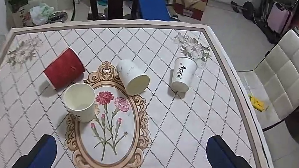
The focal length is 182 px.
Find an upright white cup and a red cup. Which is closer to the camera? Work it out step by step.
Upright white cup: pixel (79, 101), depth: about 42.3 cm
Red cup: pixel (64, 72), depth: about 47.7 cm
Depths: 42.3 < 47.7
Closer to the camera: upright white cup
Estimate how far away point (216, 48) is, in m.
0.67
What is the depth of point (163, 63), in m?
0.59
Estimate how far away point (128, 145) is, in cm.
42.5
